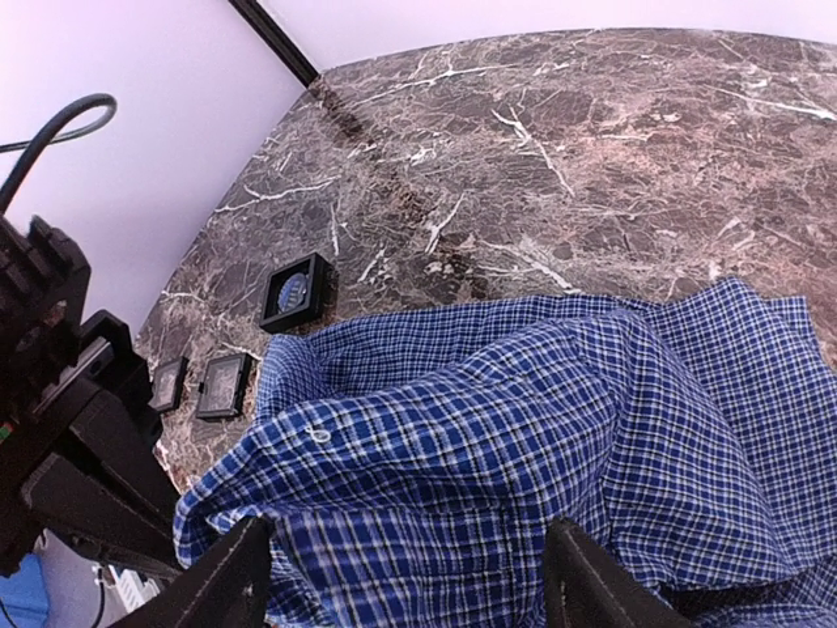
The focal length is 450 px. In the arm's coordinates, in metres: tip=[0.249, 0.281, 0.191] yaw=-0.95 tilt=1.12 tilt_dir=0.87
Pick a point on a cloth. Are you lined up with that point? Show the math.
Cloth: pixel (364, 457)
Spot straight below the gripper: (553, 561)
Offset right in the image ~ -0.011 m
Offset up in the image ~ 0.022 m
Image right, in the arm's axes = (cos(yaw), sin(yaw)) = (cos(-0.95), sin(-0.95)) = (0.582, -0.813)
Image up, in the arm's axes = (-sin(yaw), cos(yaw)) = (0.813, 0.582)
Move = offset right * image right + offset up * image up = -0.011 * (0.582, -0.813) + 0.022 * (0.813, 0.582) = (0.011, 0.022) m
Target = tip + move = (0.249, 0.281) + (0.011, 0.022) = (0.260, 0.303) m
Distance to move = sqrt(0.011**2 + 0.022**2) = 0.025 m
Lined up (within 0.02 m)? 0.025 >= 0.02, so no
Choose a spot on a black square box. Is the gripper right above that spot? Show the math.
Black square box: pixel (277, 321)
Spot straight below the gripper: (553, 561)
Offset right in the image ~ -0.228 m
Offset up in the image ~ 0.229 m
Image right, in the arm's axes = (cos(yaw), sin(yaw)) = (cos(-0.95), sin(-0.95)) = (0.582, -0.813)
Image up, in the arm's axes = (-sin(yaw), cos(yaw)) = (0.813, 0.582)
Move = offset right * image right + offset up * image up = -0.228 * (0.582, -0.813) + 0.229 * (0.813, 0.582) = (0.053, 0.319) m
Target = tip + move = (0.249, 0.281) + (0.053, 0.319) = (0.302, 0.600) m
Distance to move = sqrt(0.053**2 + 0.319**2) = 0.323 m
Lined up (within 0.02 m)? 0.323 >= 0.02, so no
